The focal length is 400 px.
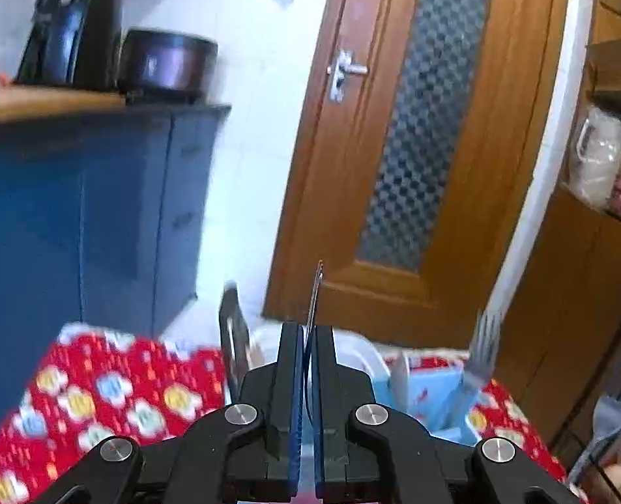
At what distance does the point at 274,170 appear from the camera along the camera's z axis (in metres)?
1.427

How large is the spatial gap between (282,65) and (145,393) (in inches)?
47.68

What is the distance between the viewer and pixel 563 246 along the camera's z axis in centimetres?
108.9

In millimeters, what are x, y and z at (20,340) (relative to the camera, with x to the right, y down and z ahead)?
(-509, 164, 563)

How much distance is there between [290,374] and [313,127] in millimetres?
1320

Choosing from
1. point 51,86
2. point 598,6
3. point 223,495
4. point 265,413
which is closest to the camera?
point 223,495

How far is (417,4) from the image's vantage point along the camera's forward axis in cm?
115.2

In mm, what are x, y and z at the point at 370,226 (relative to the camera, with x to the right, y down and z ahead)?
(217, -90, 1449)

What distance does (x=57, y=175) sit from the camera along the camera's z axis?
0.583 meters

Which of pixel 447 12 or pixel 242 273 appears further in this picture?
pixel 242 273

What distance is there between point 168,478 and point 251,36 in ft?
4.758

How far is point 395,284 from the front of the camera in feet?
4.959

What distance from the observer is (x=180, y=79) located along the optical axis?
107.0cm

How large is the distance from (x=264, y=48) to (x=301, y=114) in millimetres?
279

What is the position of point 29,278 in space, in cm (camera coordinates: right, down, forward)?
(-48.0, 5.2, 56.8)

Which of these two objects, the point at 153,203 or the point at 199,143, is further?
the point at 199,143

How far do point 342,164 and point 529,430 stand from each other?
3.602ft

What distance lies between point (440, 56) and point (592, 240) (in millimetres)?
783

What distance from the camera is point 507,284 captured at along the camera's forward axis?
1.439m

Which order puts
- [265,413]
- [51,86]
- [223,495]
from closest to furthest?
1. [223,495]
2. [265,413]
3. [51,86]

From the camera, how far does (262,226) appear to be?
1.505 meters

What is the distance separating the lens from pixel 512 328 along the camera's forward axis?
1.303 metres

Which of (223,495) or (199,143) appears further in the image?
(199,143)
